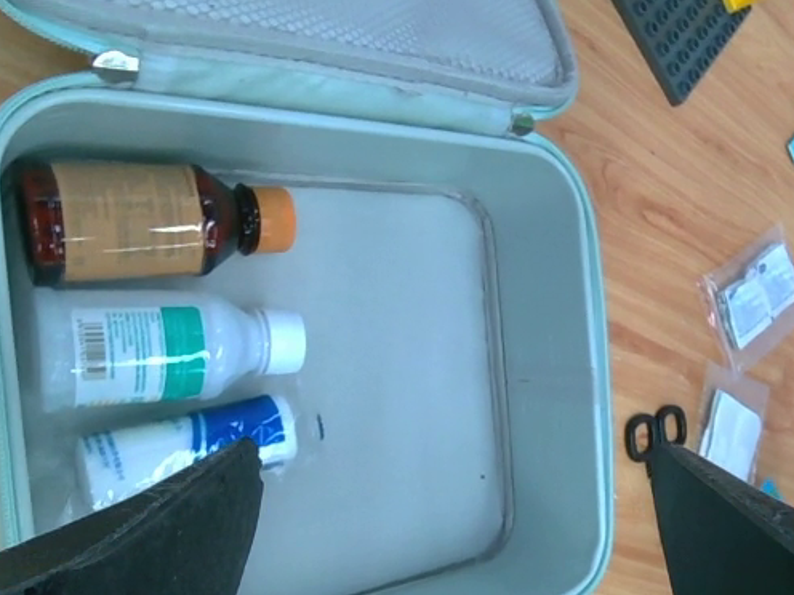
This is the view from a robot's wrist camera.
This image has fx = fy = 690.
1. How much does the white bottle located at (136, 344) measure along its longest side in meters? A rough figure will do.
0.10
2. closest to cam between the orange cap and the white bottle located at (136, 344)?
white bottle
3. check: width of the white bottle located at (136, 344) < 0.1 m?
yes
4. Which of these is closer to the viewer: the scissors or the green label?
green label
